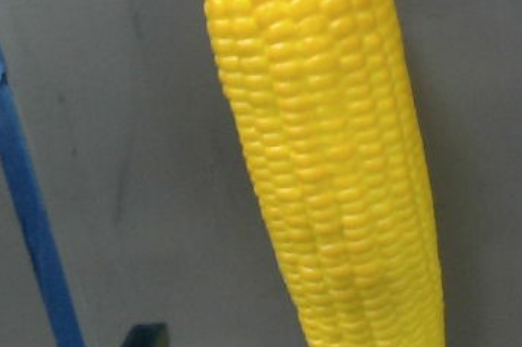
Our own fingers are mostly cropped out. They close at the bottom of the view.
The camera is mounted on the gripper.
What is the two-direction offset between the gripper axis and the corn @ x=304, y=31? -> Left: 16 mm and up: 71 mm.
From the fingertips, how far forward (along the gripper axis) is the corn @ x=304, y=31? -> 8 mm.
